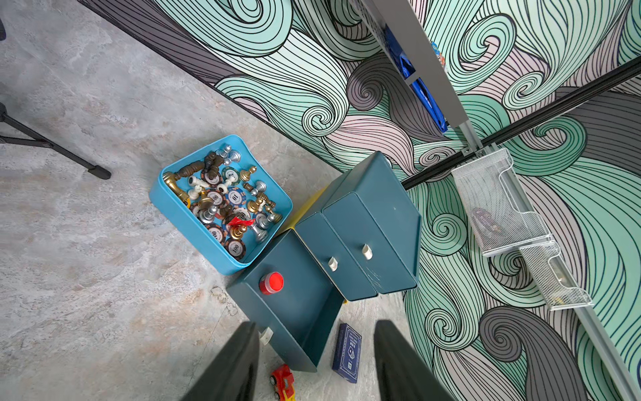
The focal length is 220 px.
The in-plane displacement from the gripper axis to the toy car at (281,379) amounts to 6 cm to the left and 31 cm down.
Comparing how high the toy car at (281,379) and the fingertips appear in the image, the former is lower.
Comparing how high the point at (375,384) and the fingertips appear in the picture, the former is lower.
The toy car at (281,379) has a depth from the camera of 36 cm.
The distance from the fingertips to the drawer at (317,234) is 32 cm.
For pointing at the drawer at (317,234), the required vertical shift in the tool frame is down.
